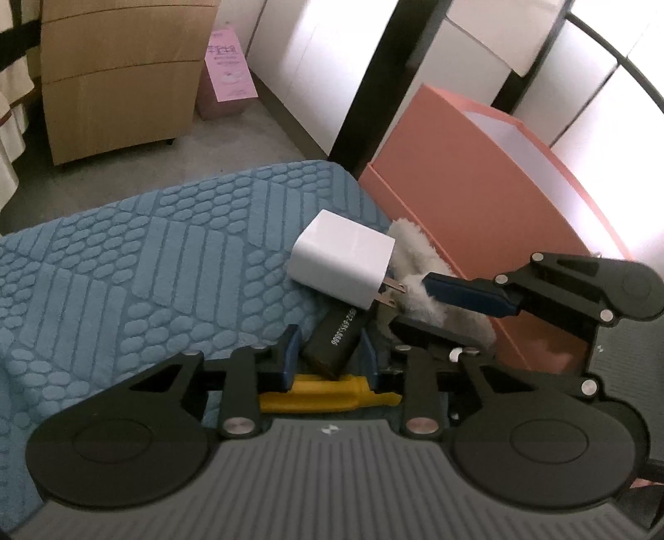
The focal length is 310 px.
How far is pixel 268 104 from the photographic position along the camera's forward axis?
1011mm

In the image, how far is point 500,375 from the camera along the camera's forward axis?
0.079 meters

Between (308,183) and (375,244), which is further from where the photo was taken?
(308,183)

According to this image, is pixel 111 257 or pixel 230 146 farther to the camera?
pixel 230 146

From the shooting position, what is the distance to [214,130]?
85.8 centimetres

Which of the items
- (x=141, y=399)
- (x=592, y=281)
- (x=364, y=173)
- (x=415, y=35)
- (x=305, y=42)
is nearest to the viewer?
(x=141, y=399)

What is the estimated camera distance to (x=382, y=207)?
0.266 meters

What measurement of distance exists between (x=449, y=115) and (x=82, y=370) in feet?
0.919

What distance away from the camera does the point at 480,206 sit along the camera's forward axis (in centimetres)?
20.2

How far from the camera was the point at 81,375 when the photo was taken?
0.111 metres

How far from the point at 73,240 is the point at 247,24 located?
116.3 centimetres

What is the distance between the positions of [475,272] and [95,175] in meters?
0.831

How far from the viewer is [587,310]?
0.351 ft

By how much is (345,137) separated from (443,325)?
200mm

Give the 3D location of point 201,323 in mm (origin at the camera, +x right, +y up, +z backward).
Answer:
(-71, -34, -156)

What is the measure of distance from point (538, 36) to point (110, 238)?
0.557 meters

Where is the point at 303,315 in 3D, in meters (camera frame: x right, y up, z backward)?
(-0.017, -0.033, -0.183)

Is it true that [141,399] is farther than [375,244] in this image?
No

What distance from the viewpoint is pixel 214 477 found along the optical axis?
0.144 feet

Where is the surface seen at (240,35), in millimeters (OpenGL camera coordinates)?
(-345, 855, -925)

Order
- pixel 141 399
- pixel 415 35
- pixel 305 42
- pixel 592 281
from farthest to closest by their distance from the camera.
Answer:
pixel 305 42 → pixel 415 35 → pixel 592 281 → pixel 141 399

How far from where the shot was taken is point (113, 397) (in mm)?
59

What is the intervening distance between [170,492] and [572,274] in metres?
0.181
